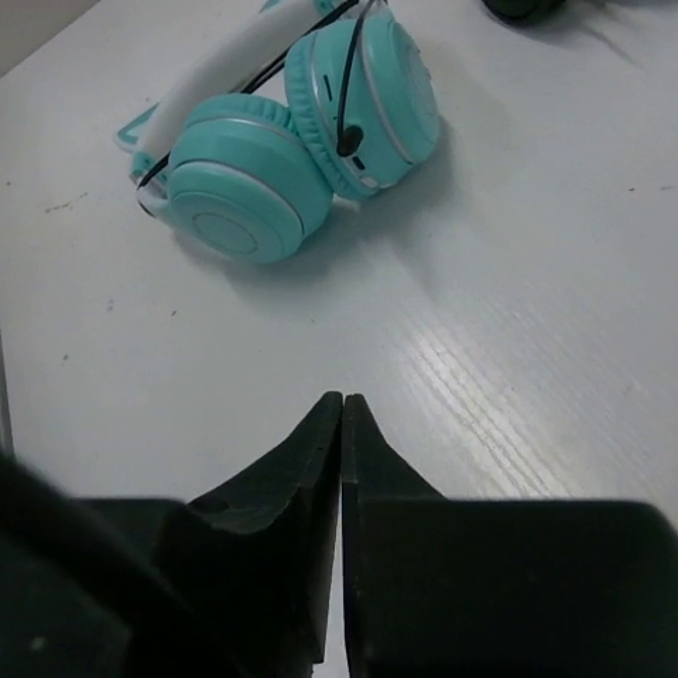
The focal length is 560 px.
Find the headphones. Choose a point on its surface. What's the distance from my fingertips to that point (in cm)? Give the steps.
Where the fingertips would meet: at (342, 406), depth ≈ 14.9 cm
Headphones: at (243, 170), depth ≈ 23.9 cm
Ahead = object depth - fingertip depth = 23.9 - 14.9 = 9.0 cm
Right of the fingertips ≈ -4.6 cm
Down from the fingertips ≈ -9.0 cm
Distance = √(ahead² + right² + down²) = √(9.0² + (-4.6)² + (-9.0)²) = 13.5 cm
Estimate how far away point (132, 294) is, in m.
0.334
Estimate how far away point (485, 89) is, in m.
0.301
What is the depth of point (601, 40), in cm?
28.6
